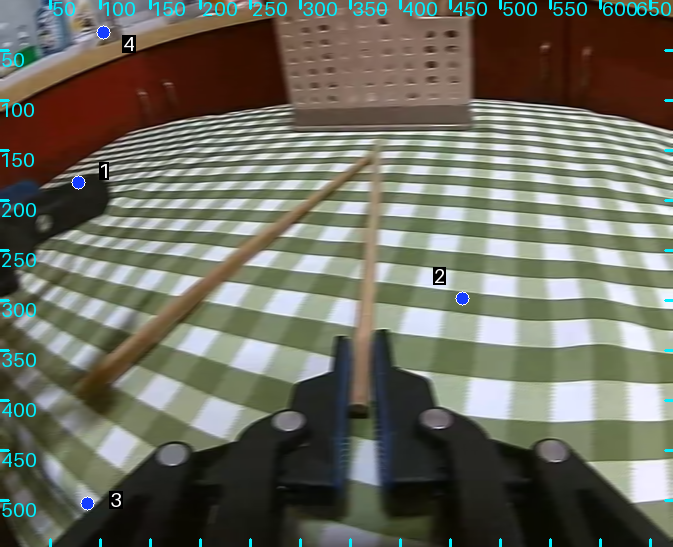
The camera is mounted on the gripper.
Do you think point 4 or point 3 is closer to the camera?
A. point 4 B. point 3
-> B. point 3
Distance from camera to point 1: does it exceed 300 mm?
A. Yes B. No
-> B. No
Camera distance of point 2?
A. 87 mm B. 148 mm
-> B. 148 mm
